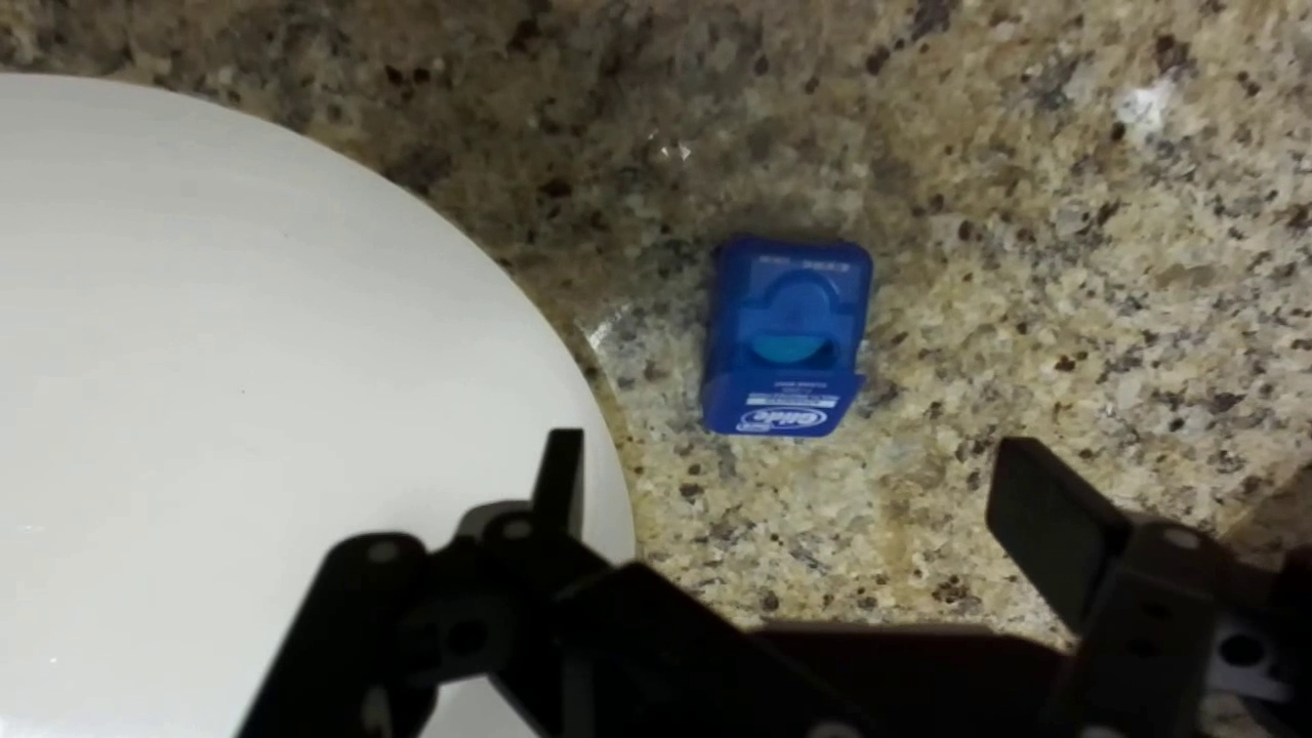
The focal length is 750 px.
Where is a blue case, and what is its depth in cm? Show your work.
Pixel: (781, 382)
Edges: (777, 435), (795, 244)
Size in the image = √((795 − 777)² + (435 − 244)²) = 192 px
True size ≈ 5.4 cm
Depth = focal length × true size / size in the image = 750 × 5.4 / 192 = 21.1 cm
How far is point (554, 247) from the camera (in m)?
0.201
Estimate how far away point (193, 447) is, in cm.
21.2
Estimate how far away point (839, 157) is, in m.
0.201
